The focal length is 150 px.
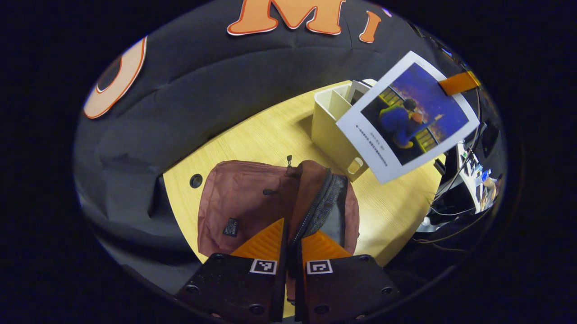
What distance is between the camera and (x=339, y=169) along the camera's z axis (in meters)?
0.430

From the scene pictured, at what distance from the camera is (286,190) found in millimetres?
334

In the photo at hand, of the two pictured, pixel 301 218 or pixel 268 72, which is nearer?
pixel 301 218

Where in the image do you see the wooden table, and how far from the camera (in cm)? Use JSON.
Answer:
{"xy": [253, 139], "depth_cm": 49.2}

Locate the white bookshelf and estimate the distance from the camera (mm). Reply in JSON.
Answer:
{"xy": [329, 135], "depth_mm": 371}

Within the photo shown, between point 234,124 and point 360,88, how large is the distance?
0.462 m

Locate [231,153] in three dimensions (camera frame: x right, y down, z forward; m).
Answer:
(-0.189, -0.042, 0.466)

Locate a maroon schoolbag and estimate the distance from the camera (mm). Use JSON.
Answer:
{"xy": [239, 202], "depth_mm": 310}

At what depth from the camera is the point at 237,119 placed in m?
0.472

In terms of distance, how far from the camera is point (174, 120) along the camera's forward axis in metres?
0.283

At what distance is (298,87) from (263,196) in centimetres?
48.4

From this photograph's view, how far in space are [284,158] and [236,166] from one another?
0.171m

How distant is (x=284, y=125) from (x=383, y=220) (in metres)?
0.507

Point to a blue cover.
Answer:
(408, 117)

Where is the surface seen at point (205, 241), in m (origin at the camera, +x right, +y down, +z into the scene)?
(-0.178, 0.192, 0.235)

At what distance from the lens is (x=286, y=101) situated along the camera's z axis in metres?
0.578

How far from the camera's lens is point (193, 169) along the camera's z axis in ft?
1.438

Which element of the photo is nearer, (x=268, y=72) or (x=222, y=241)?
(x=222, y=241)

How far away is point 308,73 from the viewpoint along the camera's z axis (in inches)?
17.49

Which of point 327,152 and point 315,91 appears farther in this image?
point 315,91

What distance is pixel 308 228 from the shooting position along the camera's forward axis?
0.352 feet
